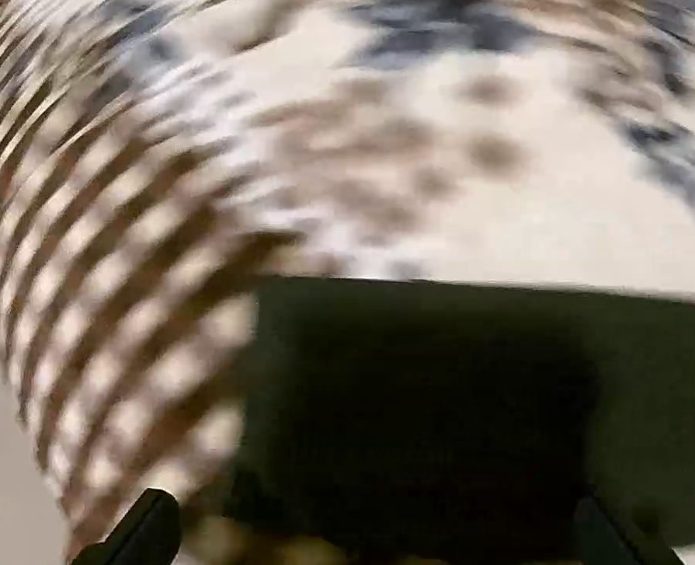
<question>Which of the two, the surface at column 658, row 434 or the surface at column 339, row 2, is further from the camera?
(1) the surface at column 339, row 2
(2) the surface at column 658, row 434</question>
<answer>1</answer>
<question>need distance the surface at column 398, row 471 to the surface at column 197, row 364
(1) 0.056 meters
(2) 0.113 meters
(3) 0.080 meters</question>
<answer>3</answer>
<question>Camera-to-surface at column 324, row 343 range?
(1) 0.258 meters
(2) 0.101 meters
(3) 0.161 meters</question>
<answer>3</answer>
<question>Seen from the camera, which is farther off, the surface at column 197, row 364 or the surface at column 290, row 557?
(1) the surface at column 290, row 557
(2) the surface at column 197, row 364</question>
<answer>2</answer>
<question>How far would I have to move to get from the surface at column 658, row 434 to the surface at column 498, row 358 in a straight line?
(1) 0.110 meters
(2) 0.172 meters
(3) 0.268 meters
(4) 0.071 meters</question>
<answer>4</answer>
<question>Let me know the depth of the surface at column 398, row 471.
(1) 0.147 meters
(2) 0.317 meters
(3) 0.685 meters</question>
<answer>1</answer>
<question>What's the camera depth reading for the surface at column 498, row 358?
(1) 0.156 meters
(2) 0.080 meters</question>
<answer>1</answer>
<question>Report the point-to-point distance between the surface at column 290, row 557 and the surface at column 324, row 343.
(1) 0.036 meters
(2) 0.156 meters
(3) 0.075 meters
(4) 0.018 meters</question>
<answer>3</answer>
